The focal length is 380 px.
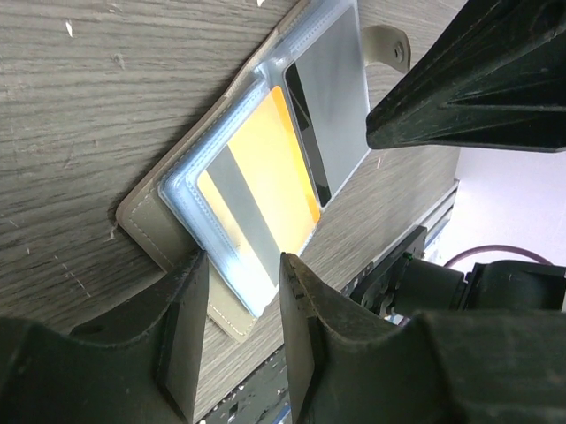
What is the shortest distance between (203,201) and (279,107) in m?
0.051

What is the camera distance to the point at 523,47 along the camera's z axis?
12.6 cm

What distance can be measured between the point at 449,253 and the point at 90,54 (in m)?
0.696

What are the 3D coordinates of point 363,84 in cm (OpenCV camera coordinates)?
(4.3, -6.8, 20.8)

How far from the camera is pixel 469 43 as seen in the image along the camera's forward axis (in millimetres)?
143

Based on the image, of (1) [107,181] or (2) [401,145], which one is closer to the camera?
(1) [107,181]

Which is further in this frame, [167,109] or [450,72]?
[450,72]

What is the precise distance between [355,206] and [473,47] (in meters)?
0.157

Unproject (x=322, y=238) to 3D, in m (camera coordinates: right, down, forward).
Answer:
(0.025, 0.018, 0.253)

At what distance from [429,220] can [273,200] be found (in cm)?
41.6

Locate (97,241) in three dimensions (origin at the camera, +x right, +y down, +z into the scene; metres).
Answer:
(-0.057, 0.009, 0.112)

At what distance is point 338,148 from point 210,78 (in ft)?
0.291

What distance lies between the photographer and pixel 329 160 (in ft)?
0.647

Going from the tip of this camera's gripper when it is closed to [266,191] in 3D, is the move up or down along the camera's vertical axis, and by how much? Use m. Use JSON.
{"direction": "up", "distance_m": 0.028}

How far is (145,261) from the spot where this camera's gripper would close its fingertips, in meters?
0.037

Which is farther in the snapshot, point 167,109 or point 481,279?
point 481,279

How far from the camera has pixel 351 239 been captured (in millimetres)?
301

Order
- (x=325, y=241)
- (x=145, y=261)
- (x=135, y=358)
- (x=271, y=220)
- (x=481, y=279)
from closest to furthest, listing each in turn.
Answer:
1. (x=135, y=358)
2. (x=145, y=261)
3. (x=271, y=220)
4. (x=325, y=241)
5. (x=481, y=279)

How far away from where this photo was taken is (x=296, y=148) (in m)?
0.170

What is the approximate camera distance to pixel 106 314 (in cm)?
8.1

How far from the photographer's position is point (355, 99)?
8.06 inches

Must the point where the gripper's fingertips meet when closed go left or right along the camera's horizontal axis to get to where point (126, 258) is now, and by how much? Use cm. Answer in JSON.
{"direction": "left", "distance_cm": 3.6}

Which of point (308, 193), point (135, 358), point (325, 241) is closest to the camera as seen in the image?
point (135, 358)

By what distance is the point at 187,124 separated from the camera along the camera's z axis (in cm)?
13.1

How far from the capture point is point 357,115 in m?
0.212

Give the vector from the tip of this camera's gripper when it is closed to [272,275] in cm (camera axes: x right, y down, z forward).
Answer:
(1.1, 1.2, 3.6)

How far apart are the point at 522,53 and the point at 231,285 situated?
13.1 cm
